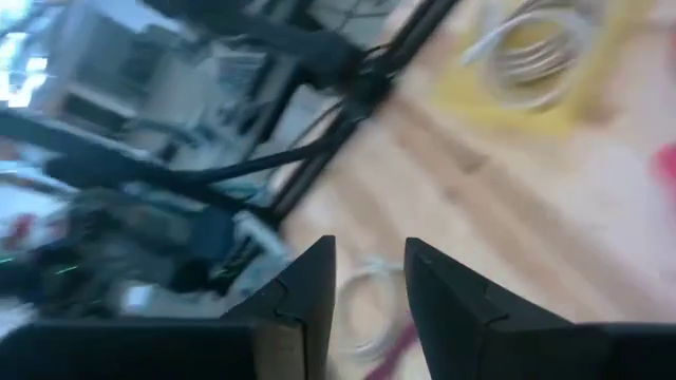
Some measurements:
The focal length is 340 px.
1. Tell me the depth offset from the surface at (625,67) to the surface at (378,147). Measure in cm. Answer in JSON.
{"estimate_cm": 27}
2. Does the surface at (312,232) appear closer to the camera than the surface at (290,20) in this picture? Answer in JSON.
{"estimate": true}
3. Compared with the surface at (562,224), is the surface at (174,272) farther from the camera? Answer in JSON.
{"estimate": true}
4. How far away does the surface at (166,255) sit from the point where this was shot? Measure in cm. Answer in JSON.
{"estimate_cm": 84}
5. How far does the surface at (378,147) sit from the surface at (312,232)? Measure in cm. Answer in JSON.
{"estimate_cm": 23}
